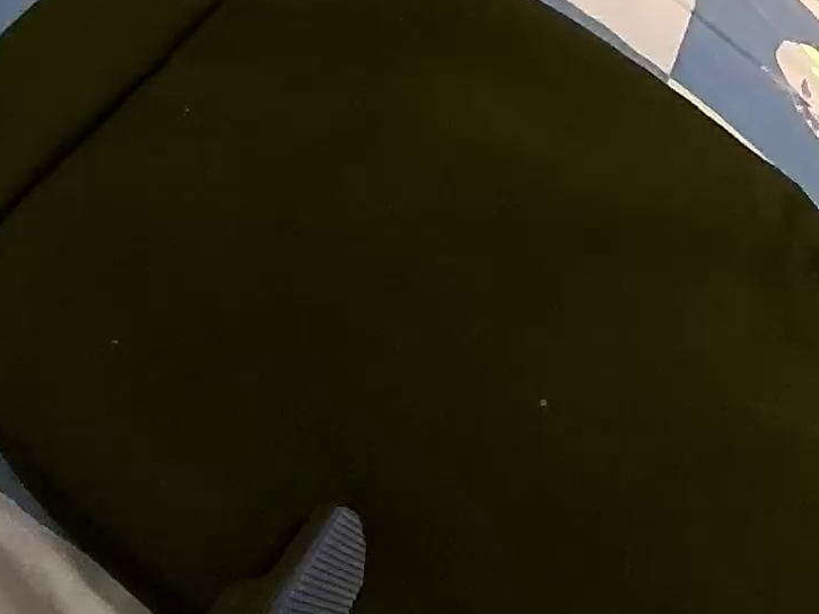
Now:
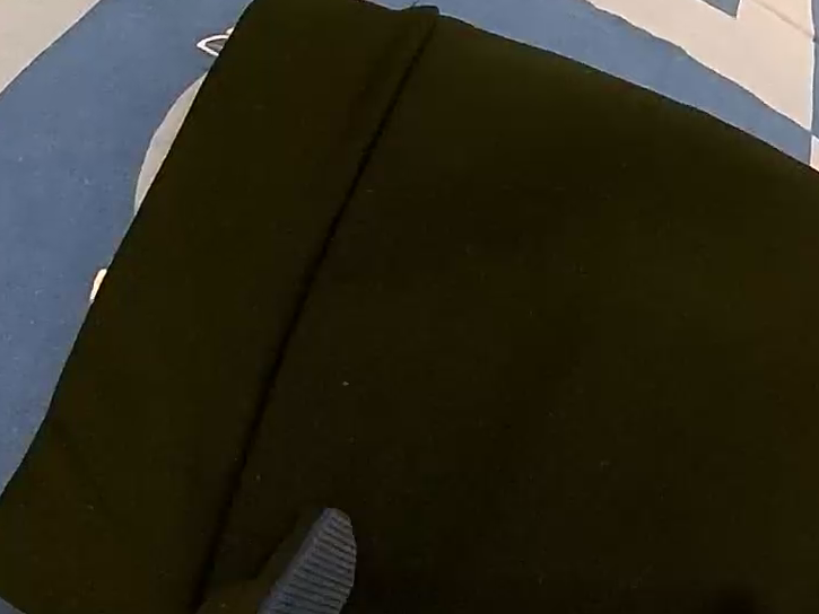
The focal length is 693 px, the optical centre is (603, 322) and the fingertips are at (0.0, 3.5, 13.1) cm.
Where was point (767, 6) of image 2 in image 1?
out of view
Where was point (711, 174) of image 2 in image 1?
[539, 48]
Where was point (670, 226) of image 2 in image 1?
[490, 76]
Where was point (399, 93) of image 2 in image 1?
out of view
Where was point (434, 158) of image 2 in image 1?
out of view
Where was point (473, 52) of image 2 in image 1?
out of view
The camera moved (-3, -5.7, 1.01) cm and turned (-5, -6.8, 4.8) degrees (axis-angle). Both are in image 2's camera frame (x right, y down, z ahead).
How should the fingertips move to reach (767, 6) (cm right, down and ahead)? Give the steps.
In image 1: out of view, so can't triangulate
Depth by eye ≈ 28.7 cm
Right of the camera ≈ 7.5 cm
Down from the camera ≈ -14.5 cm
Offset = (right, down, depth) - fingertips = (7.5, -14.5, 28.7) - (0.0, 3.5, 13.1) = (7.5, -18.0, 15.6) cm
Between the fingers? no
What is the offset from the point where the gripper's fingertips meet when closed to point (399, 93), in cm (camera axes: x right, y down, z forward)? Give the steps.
In image 1: out of view, so can't triangulate
Depth by eye ≈ 13.8 cm
Right of the camera ≈ -4.4 cm
Down from the camera ≈ -4.9 cm
Offset = (right, down, depth) - fingertips = (-4.4, -4.9, 13.8) - (0.0, 3.5, 13.1) = (-4.4, -8.4, 0.7) cm
Between the fingers? no
